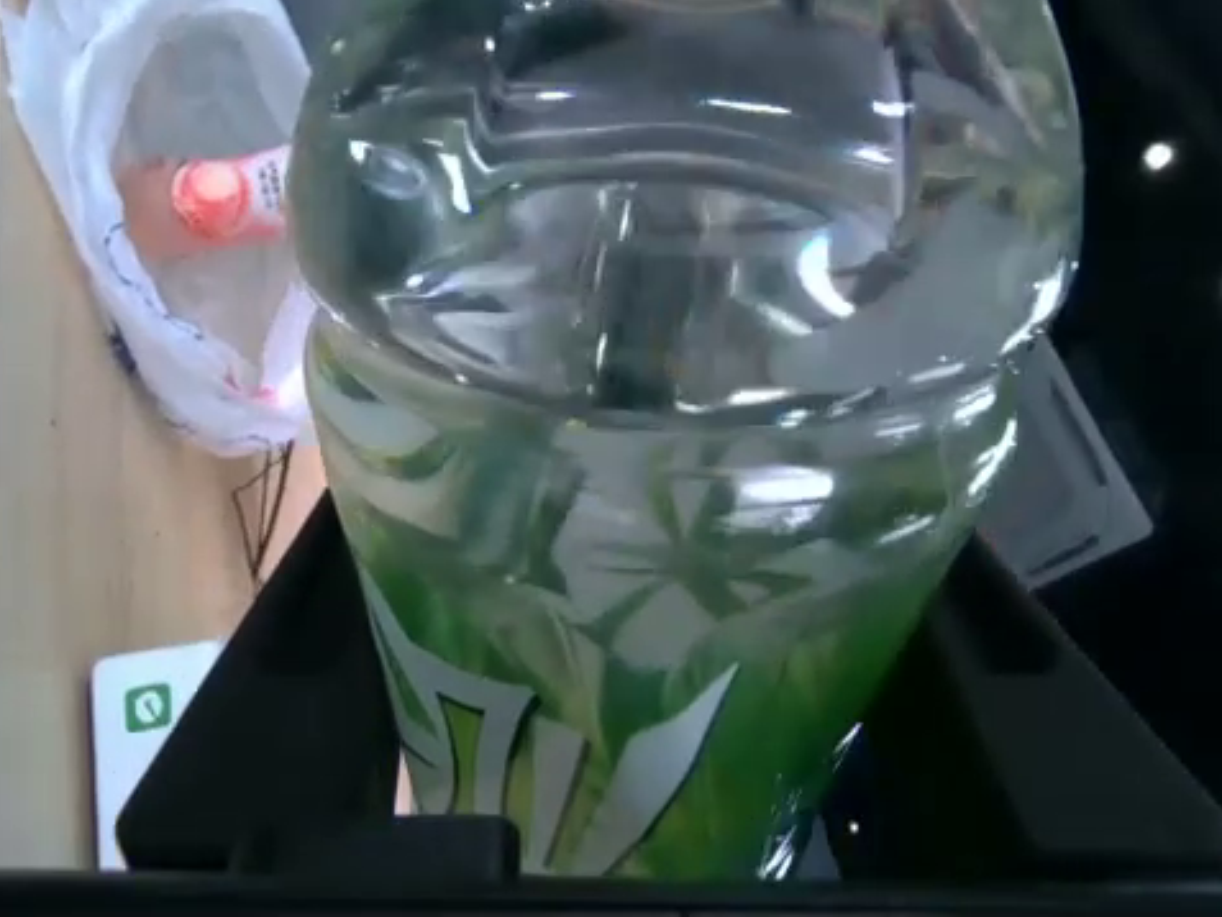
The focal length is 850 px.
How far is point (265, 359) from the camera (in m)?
0.65
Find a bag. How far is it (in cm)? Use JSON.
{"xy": [216, 75], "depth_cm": 56.6}
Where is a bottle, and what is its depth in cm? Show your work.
Pixel: (198, 203)
Edge pixels: (202, 159), (213, 248)
Size in pixels = √((213 - 202)² + (248 - 159)²) = 90 px
Physical size ≈ 6.0 cm
Distance = focal length × physical size / size in pixels = 850 × 6.0 / 90 = 56.7 cm
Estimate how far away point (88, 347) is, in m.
0.44
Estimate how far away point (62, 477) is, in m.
0.37
